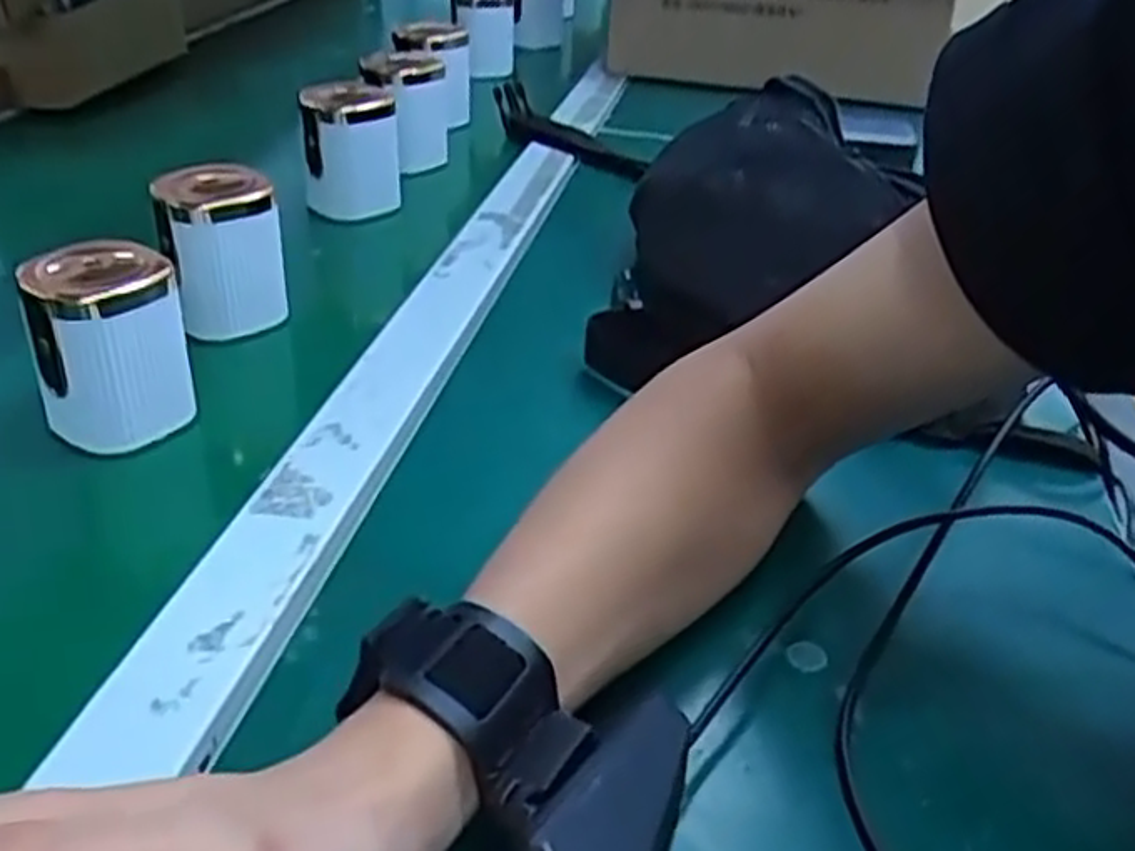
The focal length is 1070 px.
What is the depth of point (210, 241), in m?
0.50
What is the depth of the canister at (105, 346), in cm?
44.0
